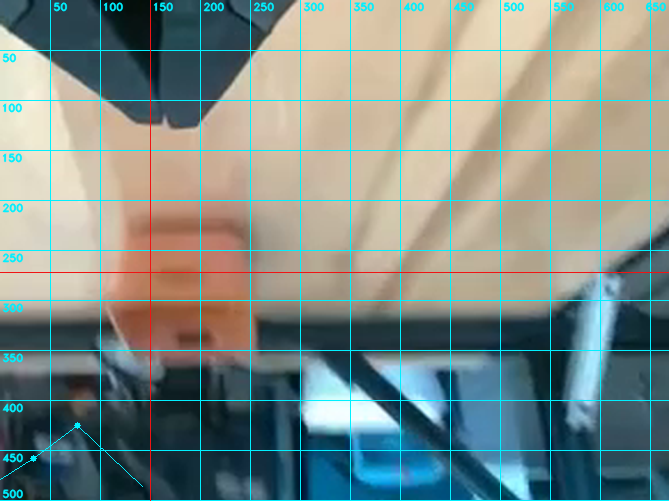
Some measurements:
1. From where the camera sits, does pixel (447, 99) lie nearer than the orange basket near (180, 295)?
yes
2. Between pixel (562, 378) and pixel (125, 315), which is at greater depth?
Pixel (562, 378).
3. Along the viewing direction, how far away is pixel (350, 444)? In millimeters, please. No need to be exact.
Somewhere near 2666 mm.
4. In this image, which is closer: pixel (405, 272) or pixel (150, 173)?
Closer: pixel (150, 173)
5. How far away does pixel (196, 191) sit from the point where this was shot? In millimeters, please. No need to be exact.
Estimated at 477 mm.
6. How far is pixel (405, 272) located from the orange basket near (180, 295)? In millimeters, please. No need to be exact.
About 219 mm.
